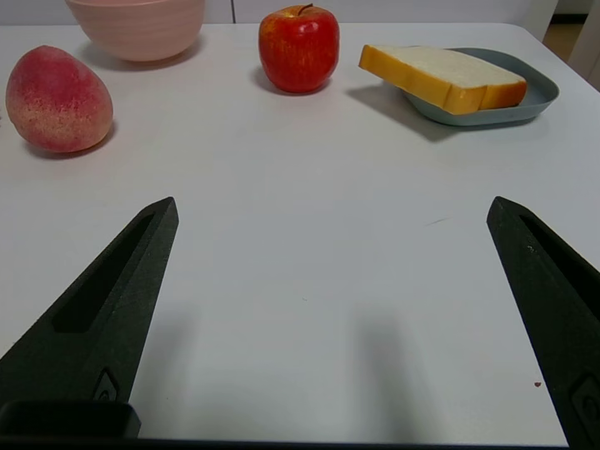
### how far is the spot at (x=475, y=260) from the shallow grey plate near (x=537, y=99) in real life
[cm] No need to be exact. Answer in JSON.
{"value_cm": 21}

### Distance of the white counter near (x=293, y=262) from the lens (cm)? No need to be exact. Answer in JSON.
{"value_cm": 24}

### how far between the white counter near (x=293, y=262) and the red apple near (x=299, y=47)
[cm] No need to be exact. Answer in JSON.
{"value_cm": 22}

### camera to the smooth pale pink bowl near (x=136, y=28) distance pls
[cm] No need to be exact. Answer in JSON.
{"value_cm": 41}

